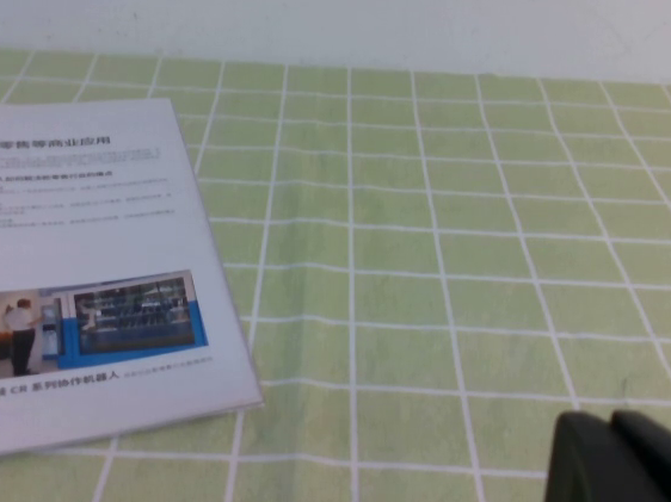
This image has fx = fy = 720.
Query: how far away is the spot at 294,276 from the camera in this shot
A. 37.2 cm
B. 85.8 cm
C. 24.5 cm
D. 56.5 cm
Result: A
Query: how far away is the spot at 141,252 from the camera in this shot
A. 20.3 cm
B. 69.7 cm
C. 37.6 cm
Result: C
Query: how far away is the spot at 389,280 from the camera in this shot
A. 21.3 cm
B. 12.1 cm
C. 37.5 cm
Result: C
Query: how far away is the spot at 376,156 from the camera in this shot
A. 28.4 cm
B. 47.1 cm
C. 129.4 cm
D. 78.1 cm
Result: B
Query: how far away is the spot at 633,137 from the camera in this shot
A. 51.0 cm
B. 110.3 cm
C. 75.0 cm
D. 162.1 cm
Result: A
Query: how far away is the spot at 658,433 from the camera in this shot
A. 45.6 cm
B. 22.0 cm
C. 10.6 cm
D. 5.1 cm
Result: C
